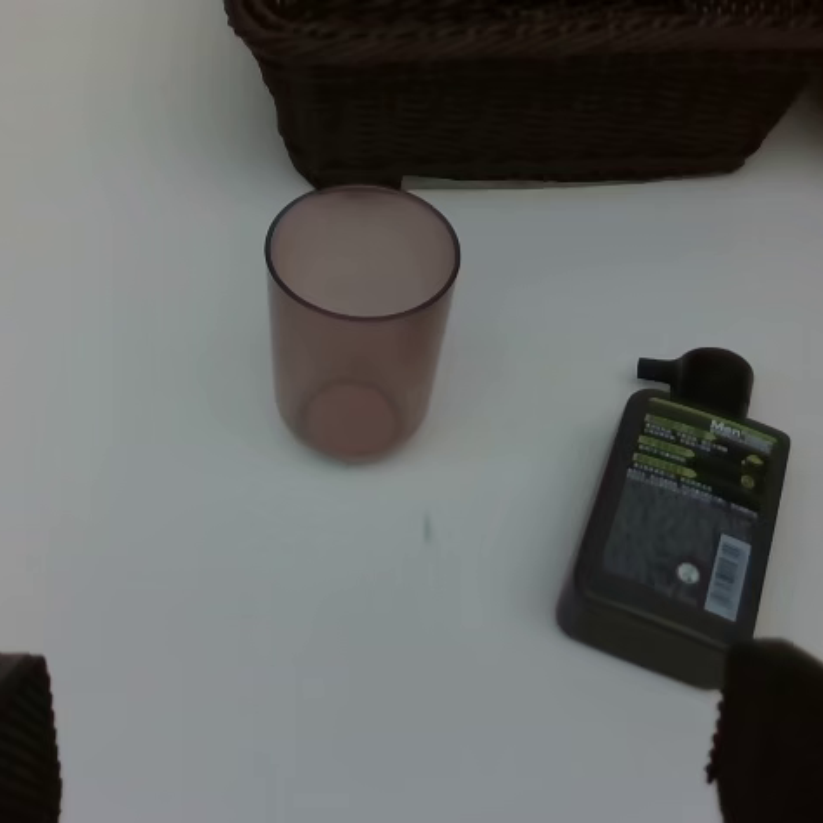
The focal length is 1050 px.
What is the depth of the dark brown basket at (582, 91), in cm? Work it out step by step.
Actual size ≈ 24.2 cm
Opposite edges: (273, 93), (796, 93)
Size in pixels = 796 − 273 = 523 px
Distance = focal length × actual size / size in pixels = 1050 × 24.2 / 523 = 48.6 cm
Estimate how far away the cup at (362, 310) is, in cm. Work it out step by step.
Actual size ≈ 11.0 cm
Opposite edges: (362, 186), (362, 460)
Size in pixels = 460 − 186 = 274 px
Distance = focal length × actual size / size in pixels = 1050 × 11.0 / 274 = 42.2 cm
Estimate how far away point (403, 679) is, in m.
0.39
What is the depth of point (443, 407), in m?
0.46
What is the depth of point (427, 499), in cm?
43.0
